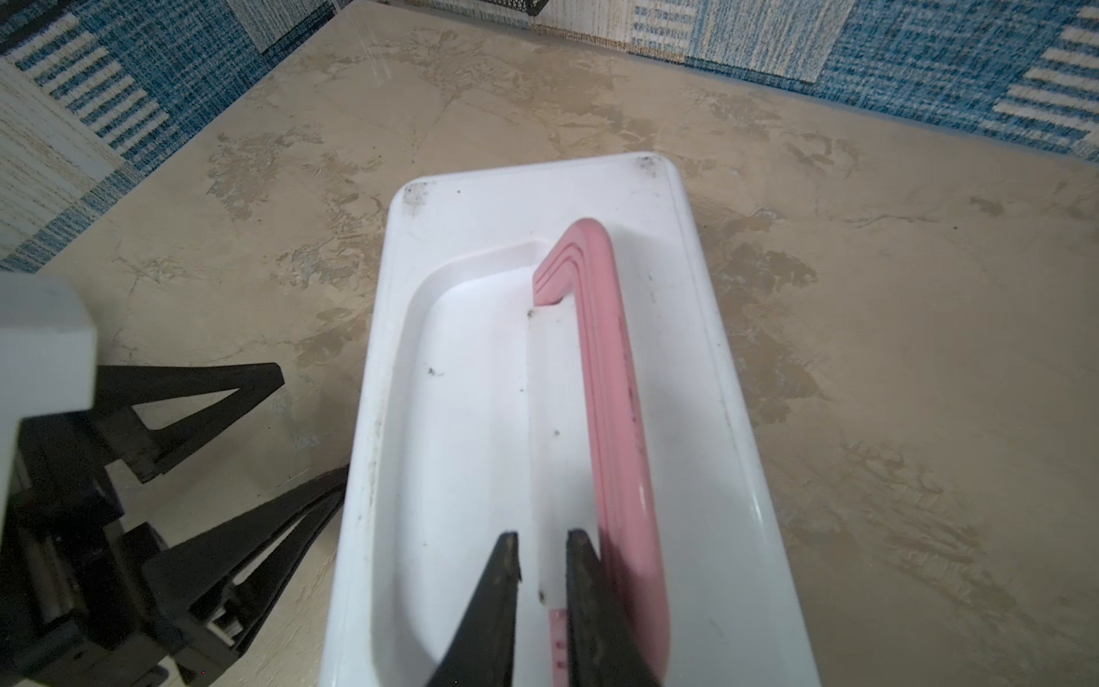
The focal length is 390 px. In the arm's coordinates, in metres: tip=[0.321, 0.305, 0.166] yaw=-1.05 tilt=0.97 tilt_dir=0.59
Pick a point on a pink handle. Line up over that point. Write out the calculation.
Pink handle: pixel (577, 268)
Going straight down, the gripper lands at: (547, 560)
Error right in the image: about 0.013 m
Error up in the image: about 0.078 m
Image right, in the arm's axes = (cos(yaw), sin(yaw)) = (cos(-1.05), sin(-1.05)) = (0.498, -0.867)
Image up, in the arm's axes = (-sin(yaw), cos(yaw)) = (0.867, 0.498)
Move = error right * image right + error up * image up = 0.013 * (0.498, -0.867) + 0.078 * (0.867, 0.498) = (0.074, 0.028) m
New position = tip + move = (0.321, 0.305) + (0.074, 0.028) = (0.395, 0.333) m
Distance to move = sqrt(0.074^2 + 0.028^2) = 0.079 m
Lined up before the move (within 0.02 m)? 0.079 >= 0.02, so no
